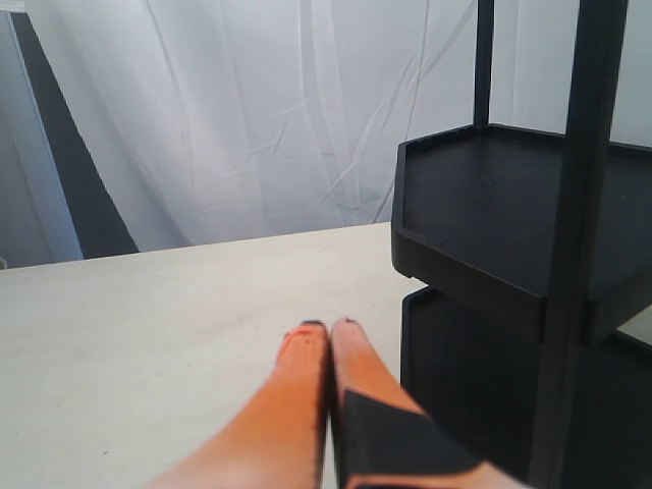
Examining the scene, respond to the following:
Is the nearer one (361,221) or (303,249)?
(303,249)

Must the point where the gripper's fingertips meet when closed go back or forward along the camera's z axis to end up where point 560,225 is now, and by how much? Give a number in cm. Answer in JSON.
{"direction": "forward", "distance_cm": 9.4}

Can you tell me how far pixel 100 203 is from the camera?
84.9 cm

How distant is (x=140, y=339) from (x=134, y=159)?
1.209 feet

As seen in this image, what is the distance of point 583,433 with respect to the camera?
36.1 centimetres

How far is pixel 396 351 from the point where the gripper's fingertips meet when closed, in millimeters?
362

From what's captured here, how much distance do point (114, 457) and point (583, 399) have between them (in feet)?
1.176

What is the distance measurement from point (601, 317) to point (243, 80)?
63.8 cm

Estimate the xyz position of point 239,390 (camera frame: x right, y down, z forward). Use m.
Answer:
(-0.073, 0.146, 0.435)

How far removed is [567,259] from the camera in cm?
21.6

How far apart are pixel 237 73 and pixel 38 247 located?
44.0cm

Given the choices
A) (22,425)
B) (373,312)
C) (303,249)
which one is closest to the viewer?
(22,425)

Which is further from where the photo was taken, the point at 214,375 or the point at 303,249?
the point at 303,249

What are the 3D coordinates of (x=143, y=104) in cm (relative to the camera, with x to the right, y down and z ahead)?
(-27.1, -17.6, 75.6)

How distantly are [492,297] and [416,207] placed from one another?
10.7 centimetres

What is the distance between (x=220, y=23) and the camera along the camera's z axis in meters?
0.725

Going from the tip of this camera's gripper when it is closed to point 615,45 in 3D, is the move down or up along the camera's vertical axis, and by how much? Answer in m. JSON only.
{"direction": "up", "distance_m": 0.097}

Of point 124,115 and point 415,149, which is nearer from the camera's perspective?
point 415,149

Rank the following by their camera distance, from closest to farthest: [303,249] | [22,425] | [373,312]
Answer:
[22,425]
[373,312]
[303,249]

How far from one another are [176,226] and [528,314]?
0.693 metres

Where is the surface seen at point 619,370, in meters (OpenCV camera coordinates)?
(0.243, 0.122, 0.416)

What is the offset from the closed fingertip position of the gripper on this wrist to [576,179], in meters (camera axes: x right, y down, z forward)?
(0.101, -0.049, 0.086)

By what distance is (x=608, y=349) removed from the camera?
0.440 metres

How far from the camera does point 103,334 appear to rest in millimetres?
531

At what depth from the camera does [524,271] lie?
26.0 cm

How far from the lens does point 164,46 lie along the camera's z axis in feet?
2.390

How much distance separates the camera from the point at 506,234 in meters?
0.301
